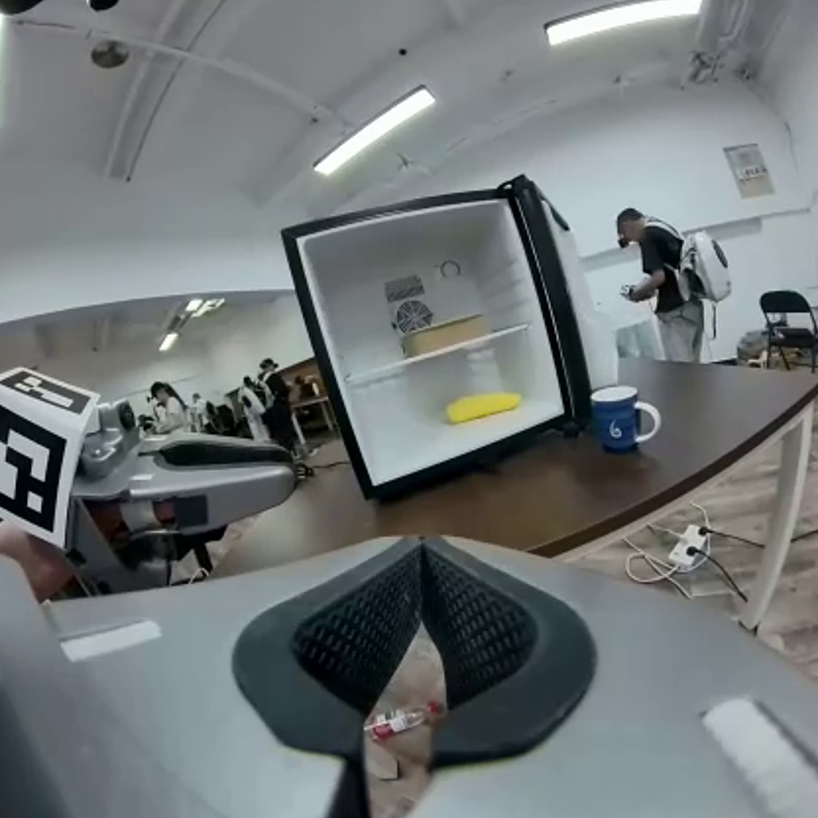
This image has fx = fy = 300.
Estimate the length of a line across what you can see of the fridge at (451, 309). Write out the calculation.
True span ≈ 47.4 cm
Edges: (415, 201), (500, 455)
Span in pixels = sqrt((500 - 415)^2 + (455 - 201)^2) = 268 px
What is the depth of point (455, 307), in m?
0.714
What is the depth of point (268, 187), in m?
2.867
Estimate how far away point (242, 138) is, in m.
2.083
